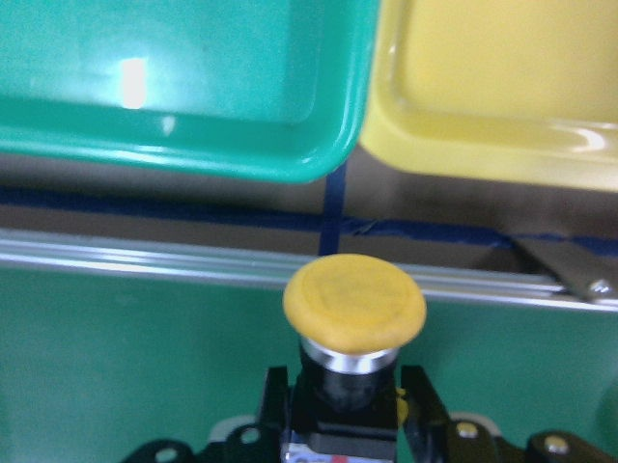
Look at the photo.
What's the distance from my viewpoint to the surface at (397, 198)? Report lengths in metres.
approximately 0.242 metres
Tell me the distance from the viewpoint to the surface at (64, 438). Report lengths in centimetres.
approximately 20.8 centimetres
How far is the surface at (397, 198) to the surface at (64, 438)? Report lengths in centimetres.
approximately 20.1 centimetres
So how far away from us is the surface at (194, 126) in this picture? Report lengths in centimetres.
approximately 20.9 centimetres
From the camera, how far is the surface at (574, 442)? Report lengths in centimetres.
approximately 10.3 centimetres
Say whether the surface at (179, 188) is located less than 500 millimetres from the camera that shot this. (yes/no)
yes
